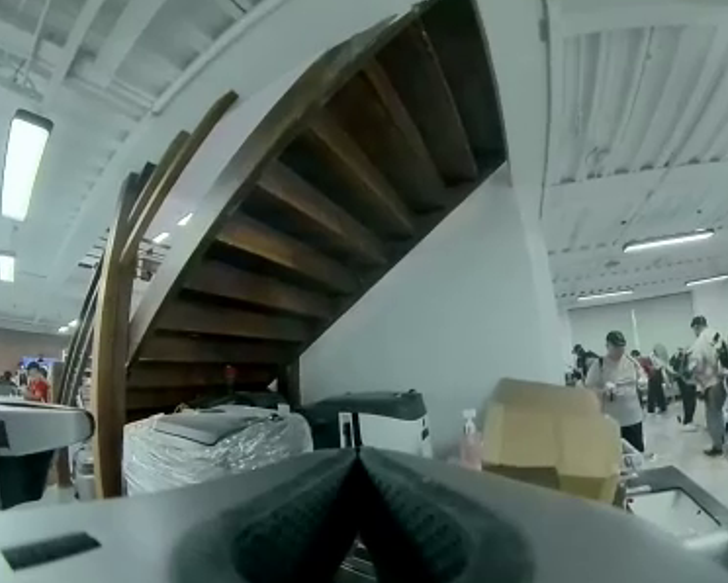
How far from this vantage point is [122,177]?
1.411 meters

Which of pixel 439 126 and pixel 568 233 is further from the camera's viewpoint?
pixel 568 233

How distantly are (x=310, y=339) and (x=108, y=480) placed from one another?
5.077 ft

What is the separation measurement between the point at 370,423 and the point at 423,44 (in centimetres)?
165.0

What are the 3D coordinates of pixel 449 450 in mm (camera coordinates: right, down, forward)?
(536, 992, 1654)

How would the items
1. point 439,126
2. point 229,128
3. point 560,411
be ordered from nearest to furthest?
point 560,411 → point 229,128 → point 439,126

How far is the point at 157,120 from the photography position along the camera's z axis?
1.080 m

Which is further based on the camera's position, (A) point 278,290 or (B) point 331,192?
(A) point 278,290

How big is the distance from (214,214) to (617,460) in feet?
5.745

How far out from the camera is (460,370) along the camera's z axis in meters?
1.736

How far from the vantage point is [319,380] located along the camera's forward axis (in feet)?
7.087

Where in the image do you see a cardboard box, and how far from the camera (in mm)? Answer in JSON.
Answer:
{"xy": [546, 435], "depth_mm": 958}

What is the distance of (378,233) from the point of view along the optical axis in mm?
1860

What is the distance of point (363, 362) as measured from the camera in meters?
2.016

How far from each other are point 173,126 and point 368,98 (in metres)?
0.911

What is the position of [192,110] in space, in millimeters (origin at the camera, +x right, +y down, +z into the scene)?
(-740, -800, 1072)

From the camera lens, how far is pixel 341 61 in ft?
2.769

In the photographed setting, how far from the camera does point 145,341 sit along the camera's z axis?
3.968ft
